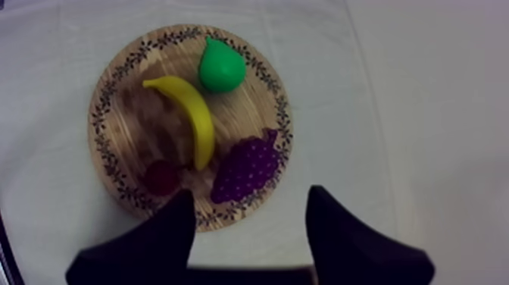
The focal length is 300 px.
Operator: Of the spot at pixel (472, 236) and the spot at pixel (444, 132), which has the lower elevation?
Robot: the spot at pixel (444, 132)
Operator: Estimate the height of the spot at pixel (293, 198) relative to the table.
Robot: about 0.0 in
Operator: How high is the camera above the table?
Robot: about 16.5 in
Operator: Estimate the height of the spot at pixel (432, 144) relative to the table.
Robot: about 4.0 in
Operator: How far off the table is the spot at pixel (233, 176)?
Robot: about 1.6 in
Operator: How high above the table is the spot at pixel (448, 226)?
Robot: about 4.7 in
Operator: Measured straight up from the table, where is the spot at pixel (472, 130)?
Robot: about 7.2 in
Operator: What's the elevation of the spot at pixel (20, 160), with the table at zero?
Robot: about 0.0 in
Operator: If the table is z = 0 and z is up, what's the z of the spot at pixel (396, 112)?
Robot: about 1.4 in
